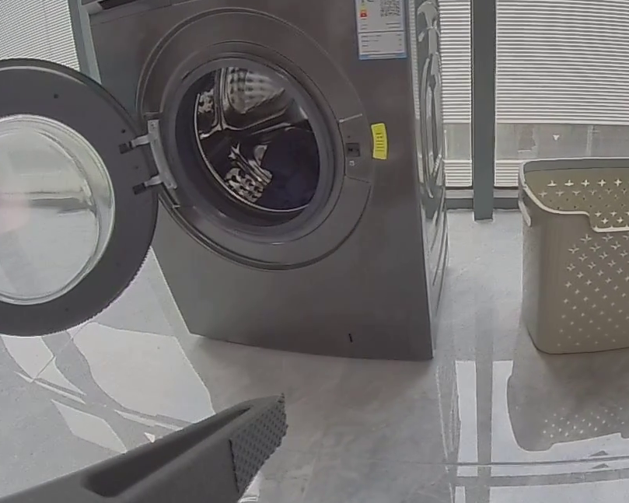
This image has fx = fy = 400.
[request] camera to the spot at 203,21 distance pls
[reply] approximately 58.4 centimetres
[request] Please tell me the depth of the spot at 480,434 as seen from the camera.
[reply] approximately 64.3 centimetres
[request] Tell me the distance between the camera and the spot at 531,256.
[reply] approximately 68.6 centimetres
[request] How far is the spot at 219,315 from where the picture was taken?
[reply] approximately 94.3 centimetres
